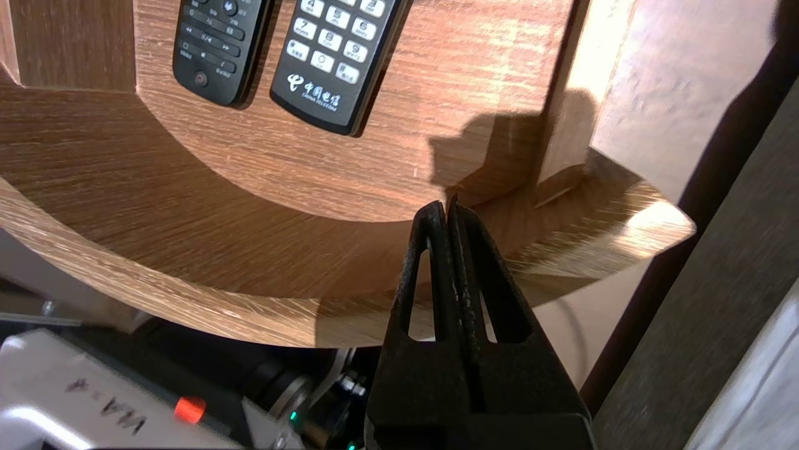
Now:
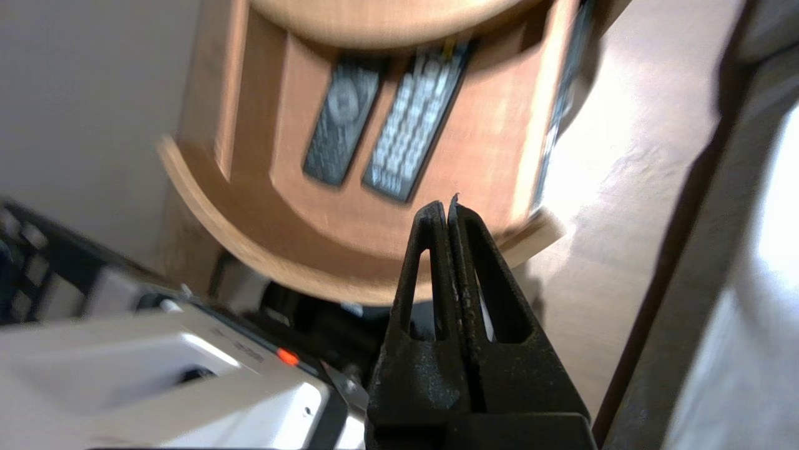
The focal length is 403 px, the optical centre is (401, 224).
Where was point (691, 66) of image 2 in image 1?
out of view
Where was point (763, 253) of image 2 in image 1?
out of view
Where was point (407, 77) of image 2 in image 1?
out of view
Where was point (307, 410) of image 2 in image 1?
out of view
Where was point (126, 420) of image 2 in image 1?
out of view
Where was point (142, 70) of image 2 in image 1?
out of view
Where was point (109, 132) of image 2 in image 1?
out of view
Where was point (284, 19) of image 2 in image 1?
out of view
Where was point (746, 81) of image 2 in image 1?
out of view
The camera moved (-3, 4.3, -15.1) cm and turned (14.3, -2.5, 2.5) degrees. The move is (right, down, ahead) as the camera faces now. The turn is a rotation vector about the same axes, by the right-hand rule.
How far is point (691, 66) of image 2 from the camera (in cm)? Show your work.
In image 1: out of view, so can't triangulate
Estimated depth ≈ 68.7 cm
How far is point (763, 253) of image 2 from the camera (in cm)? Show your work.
In image 1: out of view, so can't triangulate
Estimated depth ≈ 38.1 cm
